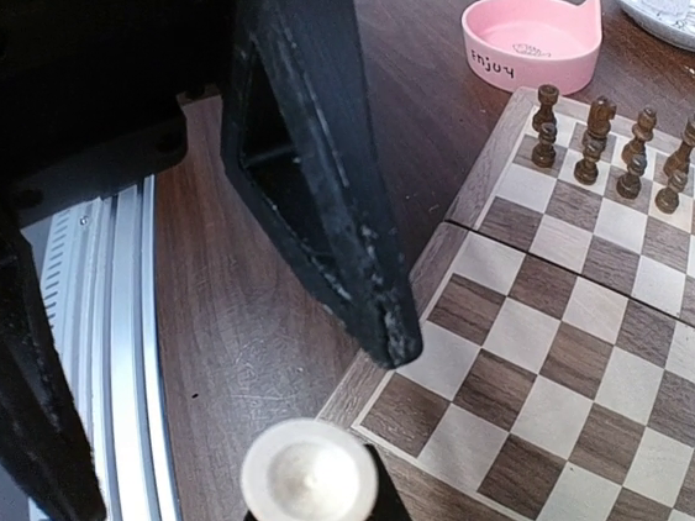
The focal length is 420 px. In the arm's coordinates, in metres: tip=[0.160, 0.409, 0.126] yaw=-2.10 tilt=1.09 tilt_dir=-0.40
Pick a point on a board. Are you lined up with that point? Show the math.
Board: pixel (547, 414)
Spot straight below the gripper: (325, 464)
Error right in the image ≈ 0.080 m
Error up in the image ≈ 0.020 m
Image right, in the arm's axes = (cos(yaw), sin(yaw)) = (cos(-2.10), sin(-2.10)) = (-0.505, -0.863)
Image up, in the arm's axes = (-sin(yaw), cos(yaw)) = (0.863, -0.505)
Move = error right × image right + error up × image up = 0.080 × (-0.505, -0.863) + 0.020 × (0.863, -0.505) = (-0.023, -0.079) m
Target = tip + move = (0.160, 0.409) + (-0.023, -0.079) = (0.137, 0.330) m
Length of the move = √((-0.023)² + (-0.079)²) = 0.082 m
Lined up (within 0.02 m)? 0.082 ≥ 0.02, so no
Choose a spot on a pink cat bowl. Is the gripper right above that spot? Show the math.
Pink cat bowl: pixel (527, 37)
Spot straight below the gripper: (325, 464)
Error right in the image ≈ 0.184 m
Error up in the image ≈ 0.341 m
Image right, in the arm's axes = (cos(yaw), sin(yaw)) = (cos(-2.10), sin(-2.10)) = (-0.505, -0.863)
Image up, in the arm's axes = (-sin(yaw), cos(yaw)) = (0.863, -0.505)
Move = error right × image right + error up × image up = 0.184 × (-0.505, -0.863) + 0.341 × (0.863, -0.505) = (0.201, -0.331) m
Target = tip + move = (0.160, 0.409) + (0.201, -0.331) = (0.361, 0.078) m
Length of the move = √(0.201² + (-0.331)²) = 0.387 m
Lined up (within 0.02 m)? 0.387 ≥ 0.02, so no
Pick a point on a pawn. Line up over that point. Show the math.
Pawn: pixel (543, 154)
Spot straight below the gripper: (325, 464)
Error right in the image ≈ 0.121 m
Error up in the image ≈ 0.163 m
Image right, in the arm's axes = (cos(yaw), sin(yaw)) = (cos(-2.10), sin(-2.10)) = (-0.505, -0.863)
Image up, in the arm's axes = (-sin(yaw), cos(yaw)) = (0.863, -0.505)
Move = error right × image right + error up × image up = 0.121 × (-0.505, -0.863) + 0.163 × (0.863, -0.505) = (0.080, -0.187) m
Target = tip + move = (0.160, 0.409) + (0.080, -0.187) = (0.240, 0.222) m
Length of the move = √(0.080² + (-0.187)²) = 0.203 m
Already lined up (within 0.02 m)? 0.203 ≥ 0.02, so no
